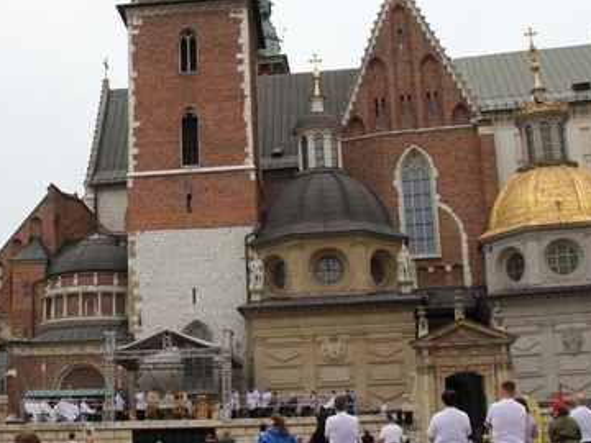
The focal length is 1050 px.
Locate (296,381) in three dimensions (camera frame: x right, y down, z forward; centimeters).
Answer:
(2, 590, 3864)

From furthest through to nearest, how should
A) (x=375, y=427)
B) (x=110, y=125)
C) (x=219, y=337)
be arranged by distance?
(x=110, y=125) > (x=219, y=337) > (x=375, y=427)

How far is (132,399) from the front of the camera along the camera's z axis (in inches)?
1537

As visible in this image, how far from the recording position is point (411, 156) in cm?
4623

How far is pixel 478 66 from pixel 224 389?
81.1ft

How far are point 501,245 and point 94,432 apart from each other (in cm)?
1769

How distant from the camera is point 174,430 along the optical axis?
3320cm

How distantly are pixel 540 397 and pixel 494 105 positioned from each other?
1545cm

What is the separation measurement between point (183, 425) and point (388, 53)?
21.0 meters

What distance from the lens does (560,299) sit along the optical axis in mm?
39591

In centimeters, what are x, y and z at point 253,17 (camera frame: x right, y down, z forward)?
(-184, -887, 4571)

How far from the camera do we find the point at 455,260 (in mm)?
44565

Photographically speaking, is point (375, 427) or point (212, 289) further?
point (212, 289)

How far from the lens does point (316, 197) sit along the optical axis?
4152cm

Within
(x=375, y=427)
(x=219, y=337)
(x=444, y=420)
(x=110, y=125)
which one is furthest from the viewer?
(x=110, y=125)

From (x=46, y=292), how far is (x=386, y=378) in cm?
1489

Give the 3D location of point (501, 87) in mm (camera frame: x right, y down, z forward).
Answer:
(9608, -6281, 50812)

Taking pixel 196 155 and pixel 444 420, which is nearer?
pixel 444 420

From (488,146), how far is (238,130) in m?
11.0

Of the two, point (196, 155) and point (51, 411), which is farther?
point (196, 155)

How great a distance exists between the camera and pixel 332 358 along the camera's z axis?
3881 cm

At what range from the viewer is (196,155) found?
42.8 metres

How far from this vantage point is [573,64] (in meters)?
52.2
